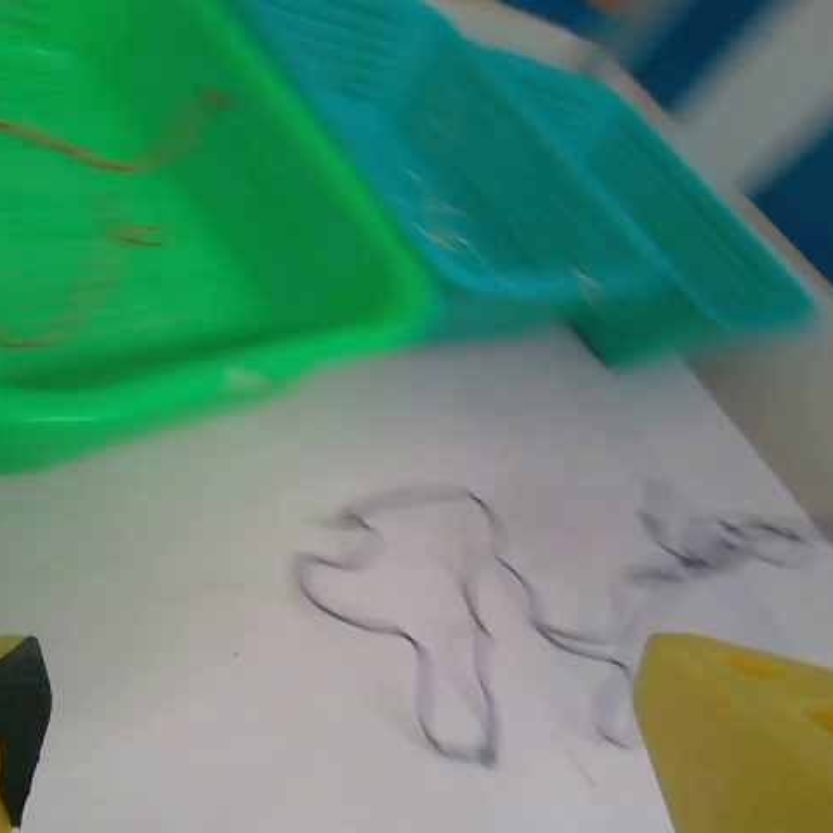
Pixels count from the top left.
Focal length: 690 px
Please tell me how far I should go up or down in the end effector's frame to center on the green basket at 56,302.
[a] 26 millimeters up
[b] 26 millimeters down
[b] 26 millimeters down

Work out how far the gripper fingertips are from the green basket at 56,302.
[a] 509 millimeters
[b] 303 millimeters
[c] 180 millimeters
[b] 303 millimeters

